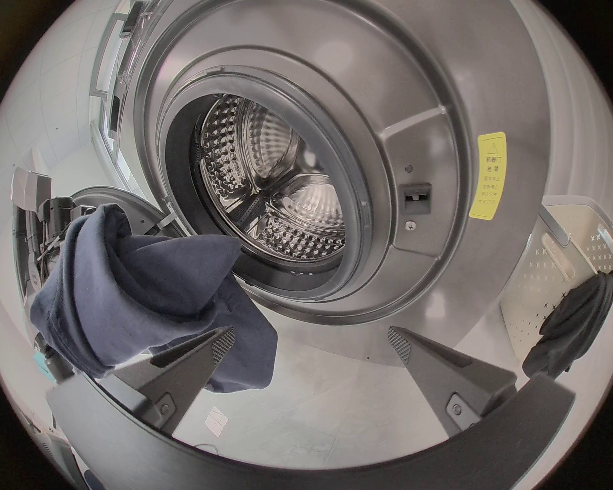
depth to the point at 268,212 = 0.56 metres
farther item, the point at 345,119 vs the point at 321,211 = the point at 321,211
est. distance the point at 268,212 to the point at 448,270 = 0.54 metres
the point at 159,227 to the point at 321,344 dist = 0.47 metres
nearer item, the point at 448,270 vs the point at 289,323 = the point at 448,270
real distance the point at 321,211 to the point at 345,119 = 0.42 metres
